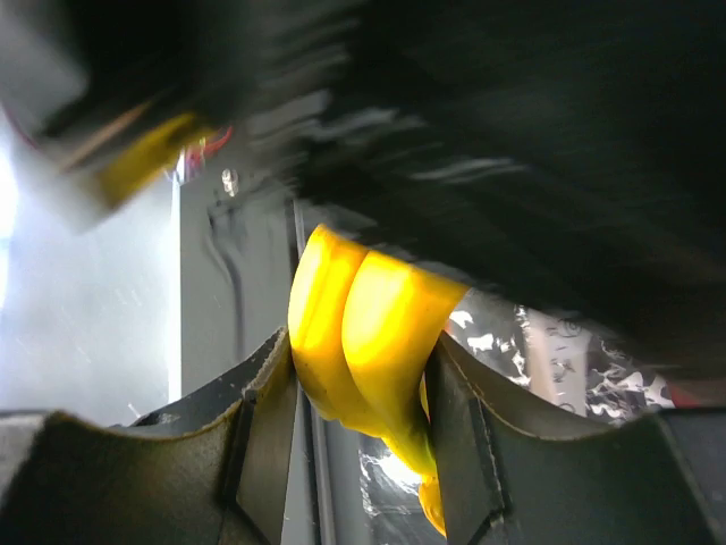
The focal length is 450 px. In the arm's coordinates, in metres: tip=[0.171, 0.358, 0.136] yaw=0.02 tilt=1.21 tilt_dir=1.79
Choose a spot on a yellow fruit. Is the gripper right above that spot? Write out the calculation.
Yellow fruit: at (340, 295)
Going straight down, the gripper lands at: (362, 335)
Error right in the picture ≈ 0.014 m (measured in the arm's xy plane; from this camera angle, the point appears left of the landing spot)
Error up in the picture ≈ 0.004 m
Picture right, in the arm's axes = (cos(yaw), sin(yaw)) = (cos(0.02), sin(0.02)) = (1.000, 0.020)
Picture up, in the arm's axes = (-sin(yaw), cos(yaw)) = (-0.020, 1.000)
Move = error right × picture right + error up × picture up = 0.014 × (1.000, 0.020) + 0.004 × (-0.020, 1.000) = (0.014, 0.004) m
Target = tip + move = (0.171, 0.358) + (0.014, 0.004) = (0.185, 0.362) m
Length of the move = √(0.014² + 0.004²) = 0.015 m
Lined up (within 0.02 m)? 0.015 < 0.02, so yes
